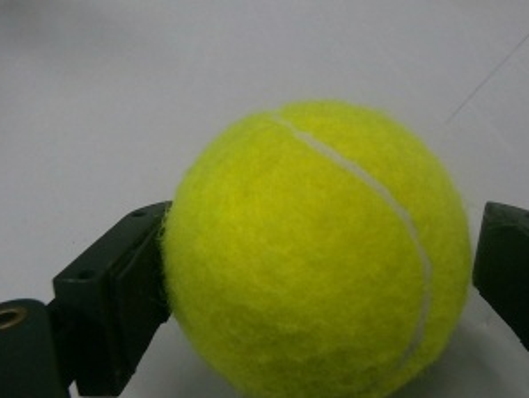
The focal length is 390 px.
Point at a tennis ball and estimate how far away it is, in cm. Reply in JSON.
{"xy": [318, 249], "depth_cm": 5.7}
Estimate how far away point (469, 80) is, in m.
0.165
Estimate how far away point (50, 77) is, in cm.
19.4
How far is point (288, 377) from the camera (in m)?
0.062
